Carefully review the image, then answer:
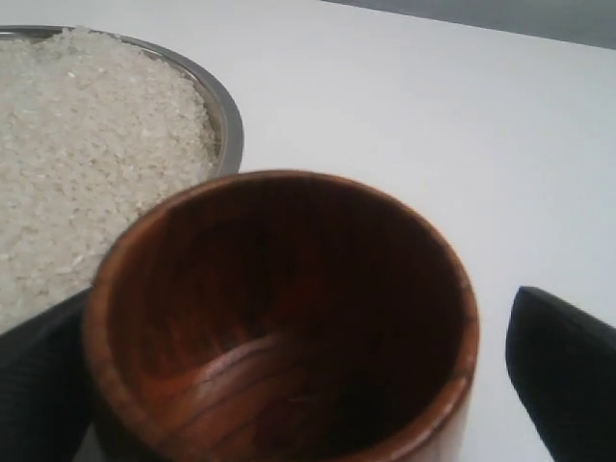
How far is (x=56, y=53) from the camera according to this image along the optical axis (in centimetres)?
24.2

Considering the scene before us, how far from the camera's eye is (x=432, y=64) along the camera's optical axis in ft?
1.133

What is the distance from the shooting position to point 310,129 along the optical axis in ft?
0.880

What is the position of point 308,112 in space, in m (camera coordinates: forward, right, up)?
(0.283, 0.001, 0.060)

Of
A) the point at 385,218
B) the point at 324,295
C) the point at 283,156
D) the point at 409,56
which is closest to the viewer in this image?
the point at 385,218

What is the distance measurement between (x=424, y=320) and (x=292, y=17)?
0.354 m

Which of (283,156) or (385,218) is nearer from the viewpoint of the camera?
(385,218)

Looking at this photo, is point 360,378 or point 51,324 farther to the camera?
point 360,378

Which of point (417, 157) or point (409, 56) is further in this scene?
point (409, 56)

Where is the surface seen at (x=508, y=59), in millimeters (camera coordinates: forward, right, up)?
(362, 152, 116)

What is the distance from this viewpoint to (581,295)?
0.188 meters

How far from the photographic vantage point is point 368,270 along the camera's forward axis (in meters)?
0.115

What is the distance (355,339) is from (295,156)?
5.48 inches

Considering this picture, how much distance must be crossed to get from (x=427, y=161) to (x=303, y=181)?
0.525 feet

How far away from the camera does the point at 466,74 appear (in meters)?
0.336

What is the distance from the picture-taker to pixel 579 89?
0.331 metres

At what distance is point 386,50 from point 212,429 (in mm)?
313

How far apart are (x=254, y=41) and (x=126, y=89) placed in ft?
0.537

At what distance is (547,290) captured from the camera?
189mm

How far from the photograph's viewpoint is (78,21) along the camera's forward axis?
14.15 inches

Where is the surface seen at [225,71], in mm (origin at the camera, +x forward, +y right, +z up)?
(315, -54, 93)

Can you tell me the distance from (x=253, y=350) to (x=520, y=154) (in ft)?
0.660

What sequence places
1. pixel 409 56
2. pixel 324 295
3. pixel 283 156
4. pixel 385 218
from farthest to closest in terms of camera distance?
pixel 409 56 → pixel 283 156 → pixel 324 295 → pixel 385 218
